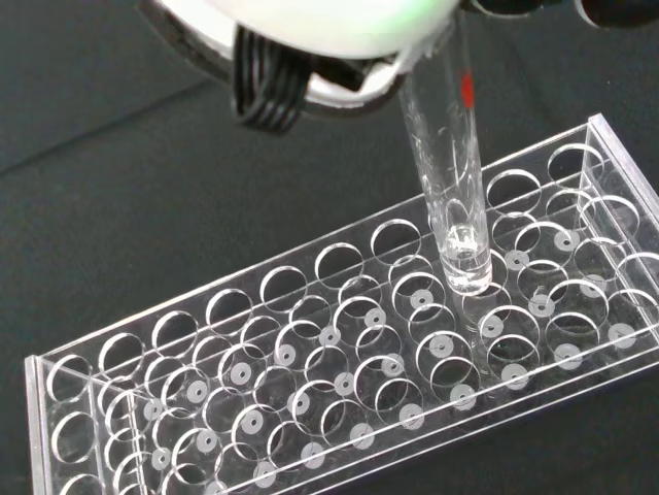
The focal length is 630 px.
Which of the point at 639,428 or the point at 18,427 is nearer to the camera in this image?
the point at 639,428

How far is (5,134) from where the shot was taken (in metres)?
0.43

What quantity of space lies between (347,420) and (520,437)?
2.91 inches

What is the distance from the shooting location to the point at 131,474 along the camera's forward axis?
11.08 inches

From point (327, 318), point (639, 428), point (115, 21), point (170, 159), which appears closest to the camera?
point (639, 428)

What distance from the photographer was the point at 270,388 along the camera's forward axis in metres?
0.30

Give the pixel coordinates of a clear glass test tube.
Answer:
(450,174)

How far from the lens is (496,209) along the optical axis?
1.006ft

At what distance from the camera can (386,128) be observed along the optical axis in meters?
0.35

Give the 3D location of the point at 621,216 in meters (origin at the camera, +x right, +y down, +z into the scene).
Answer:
(0.110, -0.012, 0.242)

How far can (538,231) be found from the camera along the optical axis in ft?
0.97

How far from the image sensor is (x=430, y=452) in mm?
272

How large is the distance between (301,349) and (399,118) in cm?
13.9

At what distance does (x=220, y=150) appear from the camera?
0.38 meters

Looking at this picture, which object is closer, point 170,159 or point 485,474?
point 485,474

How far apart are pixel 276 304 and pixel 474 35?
0.19m

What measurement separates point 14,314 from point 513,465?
11.16 inches

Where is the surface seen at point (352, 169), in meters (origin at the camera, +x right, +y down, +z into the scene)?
(0.011, -0.043, 0.343)

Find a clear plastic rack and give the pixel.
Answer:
[340, 362]
